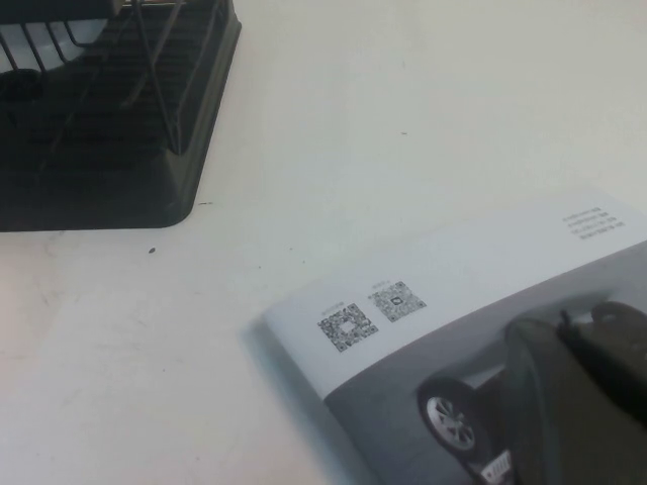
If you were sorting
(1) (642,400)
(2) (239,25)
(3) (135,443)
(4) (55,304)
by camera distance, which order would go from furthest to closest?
(2) (239,25), (4) (55,304), (3) (135,443), (1) (642,400)

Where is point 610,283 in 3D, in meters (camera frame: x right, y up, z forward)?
(0.143, -0.017, 0.300)

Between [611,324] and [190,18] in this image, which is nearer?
[611,324]

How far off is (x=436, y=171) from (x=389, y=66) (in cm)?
15.9

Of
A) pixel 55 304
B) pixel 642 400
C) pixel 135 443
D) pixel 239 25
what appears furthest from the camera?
pixel 239 25

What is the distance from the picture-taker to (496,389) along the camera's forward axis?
0.245 metres

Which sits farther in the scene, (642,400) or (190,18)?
(190,18)

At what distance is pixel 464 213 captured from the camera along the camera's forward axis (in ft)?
1.159

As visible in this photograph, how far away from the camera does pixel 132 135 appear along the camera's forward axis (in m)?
0.355

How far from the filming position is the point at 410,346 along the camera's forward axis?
266mm

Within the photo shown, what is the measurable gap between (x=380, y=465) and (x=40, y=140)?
27.2 centimetres

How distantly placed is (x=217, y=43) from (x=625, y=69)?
1.050 ft

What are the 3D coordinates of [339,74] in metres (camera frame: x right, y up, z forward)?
(0.019, 0.144, 0.501)

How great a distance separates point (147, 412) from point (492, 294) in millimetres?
166

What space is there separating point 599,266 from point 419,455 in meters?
0.148

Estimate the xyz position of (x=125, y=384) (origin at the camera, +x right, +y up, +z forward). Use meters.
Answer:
(-0.084, -0.060, 0.273)

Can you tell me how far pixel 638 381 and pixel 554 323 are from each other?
7.80 inches

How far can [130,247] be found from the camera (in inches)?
13.62

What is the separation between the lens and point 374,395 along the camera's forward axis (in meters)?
0.249

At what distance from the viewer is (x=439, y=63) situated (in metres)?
0.507

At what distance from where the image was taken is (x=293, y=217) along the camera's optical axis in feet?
1.179

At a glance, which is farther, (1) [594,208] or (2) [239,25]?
(2) [239,25]

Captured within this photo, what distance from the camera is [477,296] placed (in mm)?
291
